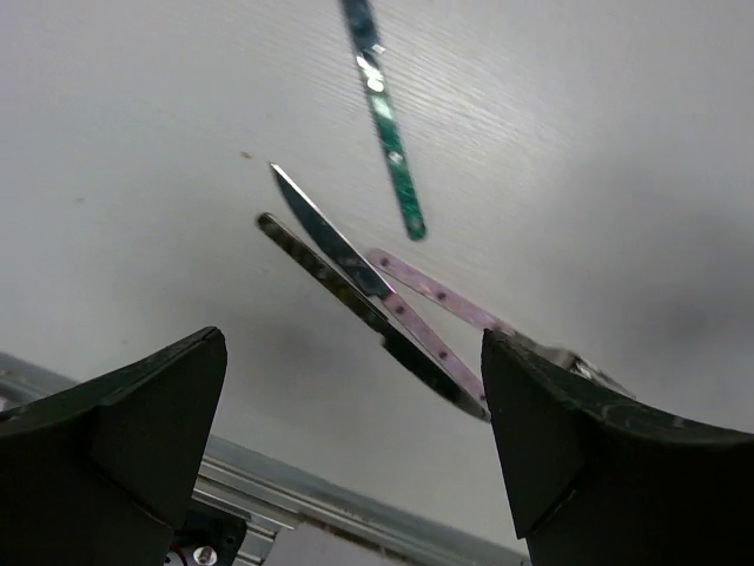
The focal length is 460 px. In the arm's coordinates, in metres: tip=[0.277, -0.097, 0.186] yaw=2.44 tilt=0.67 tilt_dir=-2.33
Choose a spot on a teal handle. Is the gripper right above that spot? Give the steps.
Teal handle: pixel (387, 130)
Going straight down, the gripper lands at: (351, 258)
Error right in the picture ≈ 0.024 m
Error up in the picture ≈ 0.085 m
Picture right, in the arm's axes = (cos(yaw), sin(yaw)) = (cos(2.44), sin(2.44)) = (-0.764, 0.645)
Picture up, in the arm's axes = (-sin(yaw), cos(yaw)) = (-0.645, -0.764)
Move = error right × picture right + error up × picture up = 0.024 × (-0.764, 0.645) + 0.085 × (-0.645, -0.764) = (-0.073, -0.049) m
Goal = tip + move = (0.277, -0.097) + (-0.073, -0.049) = (0.204, -0.146) m
Distance to move = √((-0.073)² + (-0.049)²) = 0.088 m
Lined up (within 0.02 m)? 0.088 ≥ 0.02, so no
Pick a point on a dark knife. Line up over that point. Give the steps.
Dark knife: pixel (354, 309)
Going straight down, the gripper lands at: (351, 258)
Error right in the picture ≈ 0.002 m
Error up in the picture ≈ -0.036 m
Picture right, in the arm's axes = (cos(yaw), sin(yaw)) = (cos(2.44), sin(2.44)) = (-0.764, 0.645)
Picture up, in the arm's axes = (-sin(yaw), cos(yaw)) = (-0.645, -0.764)
Move = error right × picture right + error up × picture up = 0.002 × (-0.764, 0.645) + (-0.036) × (-0.645, -0.764) = (0.022, 0.029) m
Goal = tip + move = (0.277, -0.097) + (0.022, 0.029) = (0.299, -0.068) m
Distance to move = √(0.022² + 0.029²) = 0.036 m
Lined up before moving (within 0.02 m)? 0.036 ≥ 0.02, so no
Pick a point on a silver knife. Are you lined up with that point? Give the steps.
Silver knife: pixel (330, 242)
Going straight down, the gripper lands at: (351, 258)
Error right in the picture ≈ -0.015 m
Error up in the picture ≈ 0.011 m
Picture right, in the arm's axes = (cos(yaw), sin(yaw)) = (cos(2.44), sin(2.44)) = (-0.764, 0.645)
Picture up, in the arm's axes = (-sin(yaw), cos(yaw)) = (-0.645, -0.764)
Move = error right × picture right + error up × picture up = -0.015 × (-0.764, 0.645) + 0.011 × (-0.645, -0.764) = (0.004, -0.018) m
Goal = tip + move = (0.277, -0.097) + (0.004, -0.018) = (0.281, -0.115) m
Distance to move = √(0.004² + (-0.018)²) = 0.018 m
Lined up (within 0.02 m)? 0.018 < 0.02, so yes
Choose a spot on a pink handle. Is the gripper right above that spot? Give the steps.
Pink handle: pixel (438, 297)
Going straight down, the gripper lands at: (351, 258)
Error right in the picture ≈ 0.062 m
Error up in the picture ≈ -0.029 m
Picture right, in the arm's axes = (cos(yaw), sin(yaw)) = (cos(2.44), sin(2.44)) = (-0.764, 0.645)
Picture up, in the arm's axes = (-sin(yaw), cos(yaw)) = (-0.645, -0.764)
Move = error right × picture right + error up × picture up = 0.062 × (-0.764, 0.645) + (-0.029) × (-0.645, -0.764) = (-0.029, 0.062) m
Goal = tip + move = (0.277, -0.097) + (-0.029, 0.062) = (0.248, -0.035) m
Distance to move = √((-0.029)² + 0.062²) = 0.068 m
Lined up (within 0.02 m)? 0.068 ≥ 0.02, so no
